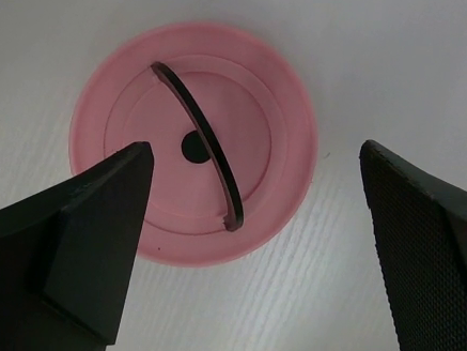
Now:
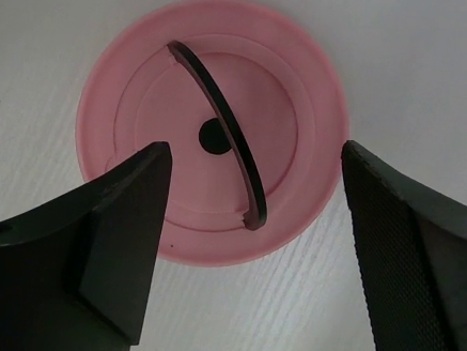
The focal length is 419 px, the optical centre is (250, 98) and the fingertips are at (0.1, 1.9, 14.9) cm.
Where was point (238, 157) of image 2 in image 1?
[216, 166]
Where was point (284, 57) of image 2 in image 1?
[258, 75]
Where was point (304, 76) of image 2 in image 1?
[276, 93]
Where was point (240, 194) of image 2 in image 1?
[220, 199]
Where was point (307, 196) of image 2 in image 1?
[281, 200]
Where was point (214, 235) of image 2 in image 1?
[197, 238]
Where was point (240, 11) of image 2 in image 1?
[218, 34]
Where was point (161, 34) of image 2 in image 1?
[146, 56]
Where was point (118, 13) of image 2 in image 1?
[106, 37]
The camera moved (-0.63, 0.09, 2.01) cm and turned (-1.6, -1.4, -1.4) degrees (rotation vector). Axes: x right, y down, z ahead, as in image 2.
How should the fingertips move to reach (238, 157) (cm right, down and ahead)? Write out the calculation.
Same point in image 1: (216, 166)
Lens distortion: small, but the shift is too small to rely on once the turn is undone
Depth ≈ 15.0 cm
Right of the camera = (x - centre x) × depth / focal length = (238 - 250) × 15.0 / 419 = -0.4 cm
Down from the camera = (y - centre y) × depth / focal length = (157 - 98) × 15.0 / 419 = 2.1 cm
From the fingertips = (right, down, depth) - fingertips = (-0.4, 2.1, 15.0) - (0.1, 1.9, 14.9) = (-0.5, 0.2, 0.1) cm
Between the fingers? yes
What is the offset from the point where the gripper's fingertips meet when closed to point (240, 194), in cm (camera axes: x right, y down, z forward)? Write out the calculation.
Same point in image 1: (220, 199)
Lens distortion: small
With the camera's turn undone = (220, 199) rotated by (1.6, 1.4, 1.4) degrees = (228, 186)
Disparity in x = 228 - 240 = -12 px
Pixels from centre = 228 - 250 = -22 px
Depth = (focal length × move right - pixels from centre × move ahead) / disparity = (419 × (-0.63) - (-22) × 2.01) / (-12) = (-263.97 - (-44.22)) / (-12) = -219.75 / (-12) = 18.3 cm
Right of the camera = (x - centre x) × depth / focal length = (240 - 250) × 18.3 / 419 = -0.4 cm
Down from the camera = (y - centre y) × depth / focal length = (194 - 98) × 18.3 / 419 = 4.2 cm
From the fingertips = (right, down, depth) - fingertips = (-0.4, 4.2, 18.3) - (0.1, 1.9, 14.9) = (-0.5, 2.3, 3.4) cm
Between the fingers? no
